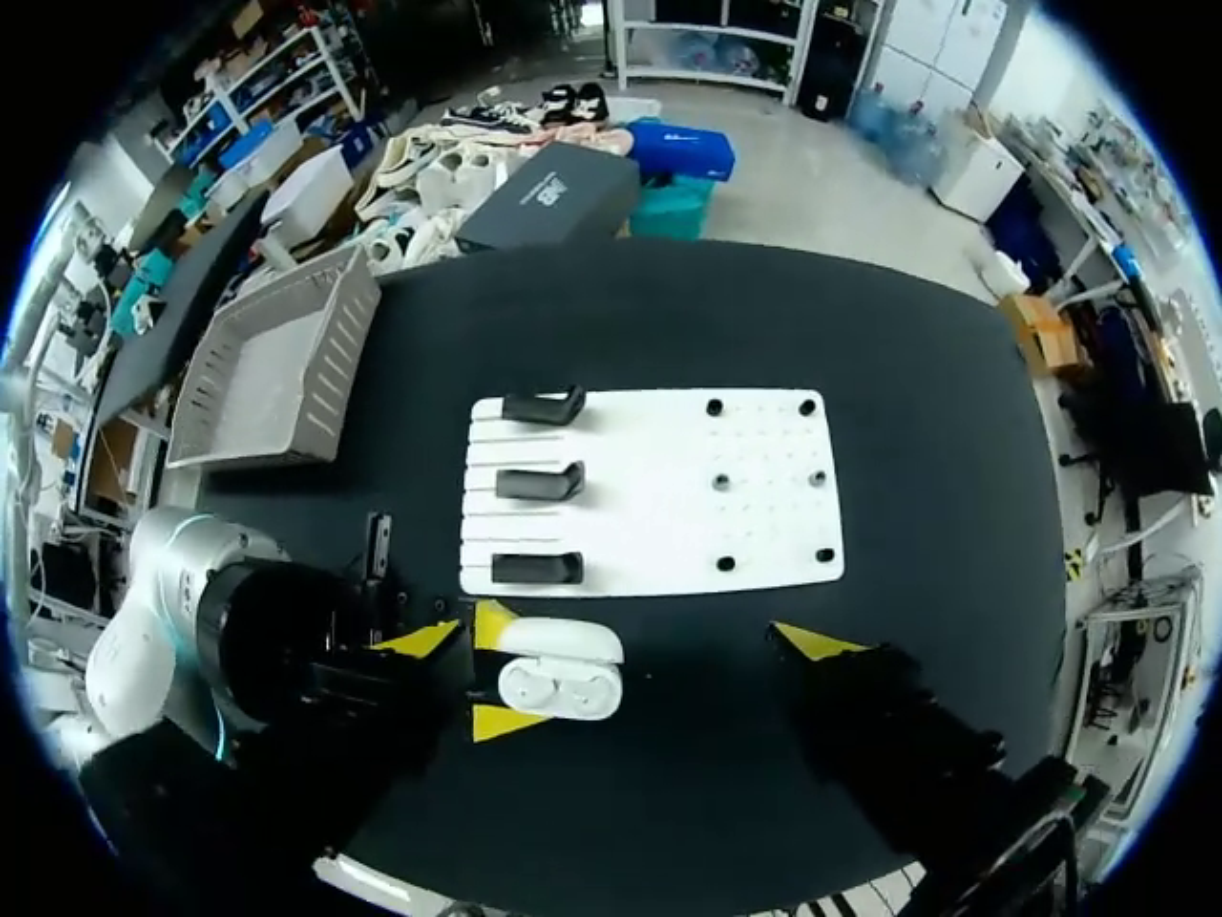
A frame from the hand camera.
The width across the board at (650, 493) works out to 159 millimeters.
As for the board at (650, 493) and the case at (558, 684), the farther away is the board.
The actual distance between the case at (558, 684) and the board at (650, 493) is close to 178 millimeters.
